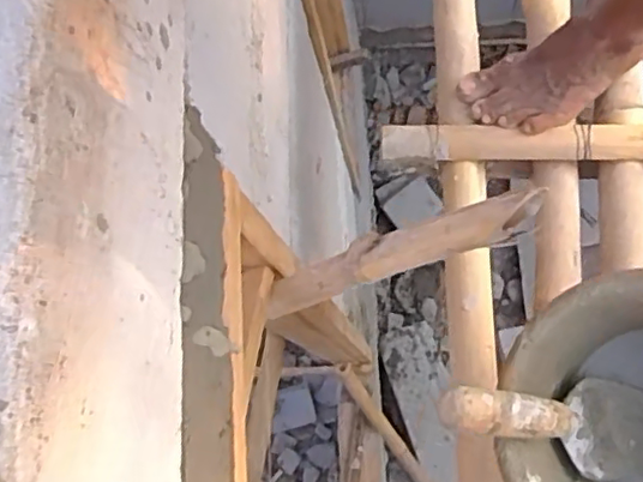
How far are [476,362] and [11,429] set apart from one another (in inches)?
22.21

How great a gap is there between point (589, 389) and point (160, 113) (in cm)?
44.0

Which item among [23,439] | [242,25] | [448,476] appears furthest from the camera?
[448,476]

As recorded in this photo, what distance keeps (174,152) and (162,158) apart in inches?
1.16

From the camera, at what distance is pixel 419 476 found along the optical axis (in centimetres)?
267.7

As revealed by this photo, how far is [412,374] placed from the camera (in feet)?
9.29

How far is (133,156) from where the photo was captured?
0.44 m

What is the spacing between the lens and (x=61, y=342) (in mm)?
337

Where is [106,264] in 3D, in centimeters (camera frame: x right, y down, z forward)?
(-11.1, 1.2, 38.8)

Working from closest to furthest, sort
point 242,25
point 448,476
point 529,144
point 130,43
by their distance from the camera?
1. point 130,43
2. point 242,25
3. point 529,144
4. point 448,476

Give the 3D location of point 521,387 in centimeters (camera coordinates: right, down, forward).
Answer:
(16.7, 12.3, 58.5)

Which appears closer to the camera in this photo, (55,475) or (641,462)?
(55,475)

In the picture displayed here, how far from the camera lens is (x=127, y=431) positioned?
40.1 cm

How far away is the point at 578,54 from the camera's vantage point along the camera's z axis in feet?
2.53

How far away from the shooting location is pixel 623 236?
0.79 m

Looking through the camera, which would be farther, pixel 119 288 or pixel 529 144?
pixel 529 144

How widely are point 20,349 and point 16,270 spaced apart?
33 mm

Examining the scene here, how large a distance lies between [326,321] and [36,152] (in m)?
0.98

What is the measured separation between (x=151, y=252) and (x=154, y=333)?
50mm

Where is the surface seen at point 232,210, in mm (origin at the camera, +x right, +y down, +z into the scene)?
(-70, -24, 583)

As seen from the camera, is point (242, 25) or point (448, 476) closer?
point (242, 25)

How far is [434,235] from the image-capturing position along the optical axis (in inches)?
21.54

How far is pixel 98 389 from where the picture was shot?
14.56 inches
